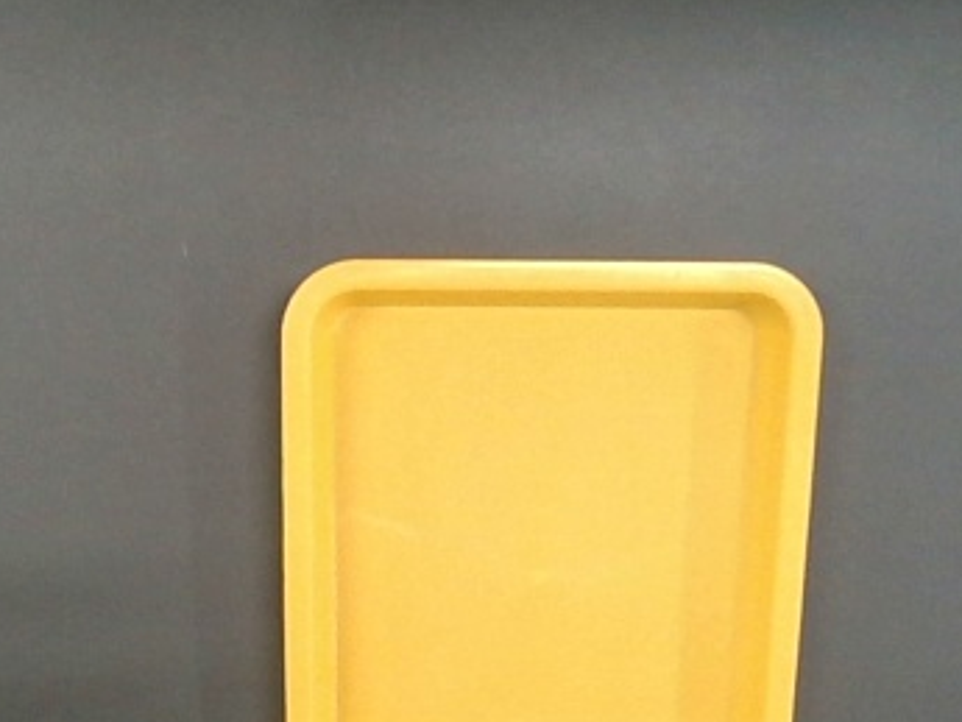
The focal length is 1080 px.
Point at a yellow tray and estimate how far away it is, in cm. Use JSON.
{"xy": [545, 461], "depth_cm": 56.5}
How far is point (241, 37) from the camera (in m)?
0.528
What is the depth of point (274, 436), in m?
0.564
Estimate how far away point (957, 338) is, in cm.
55.7
